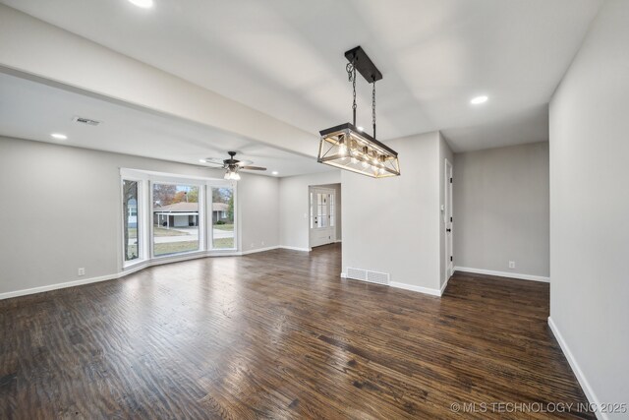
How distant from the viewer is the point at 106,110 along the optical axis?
9.18 feet

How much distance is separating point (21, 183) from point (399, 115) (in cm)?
634

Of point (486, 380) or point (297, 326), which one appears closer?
point (486, 380)

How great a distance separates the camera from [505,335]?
2570 millimetres

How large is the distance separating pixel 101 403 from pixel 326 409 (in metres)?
1.71

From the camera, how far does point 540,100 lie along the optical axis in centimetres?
272

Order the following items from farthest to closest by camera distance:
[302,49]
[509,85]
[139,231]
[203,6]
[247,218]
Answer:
[247,218]
[139,231]
[509,85]
[302,49]
[203,6]

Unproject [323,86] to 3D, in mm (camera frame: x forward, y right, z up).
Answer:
(2371, 96, 1275)

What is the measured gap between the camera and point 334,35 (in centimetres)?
170

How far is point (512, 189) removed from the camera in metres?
4.64

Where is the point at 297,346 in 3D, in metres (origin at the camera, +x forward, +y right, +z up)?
(2.43, -0.18, -1.44)

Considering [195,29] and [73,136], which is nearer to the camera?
[195,29]

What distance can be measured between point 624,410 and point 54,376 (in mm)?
4084

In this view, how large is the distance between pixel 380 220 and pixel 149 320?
3.85m

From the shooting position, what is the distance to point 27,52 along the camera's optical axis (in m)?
1.52

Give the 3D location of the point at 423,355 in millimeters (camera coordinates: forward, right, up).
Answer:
(2252, 1062, -1423)

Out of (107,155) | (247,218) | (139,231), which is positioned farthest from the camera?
(247,218)

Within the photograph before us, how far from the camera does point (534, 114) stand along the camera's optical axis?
10.2 ft

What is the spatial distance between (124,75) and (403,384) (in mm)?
3457

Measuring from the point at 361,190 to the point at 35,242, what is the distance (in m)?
5.97

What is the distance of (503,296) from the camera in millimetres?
3707

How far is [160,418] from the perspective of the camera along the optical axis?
5.28ft
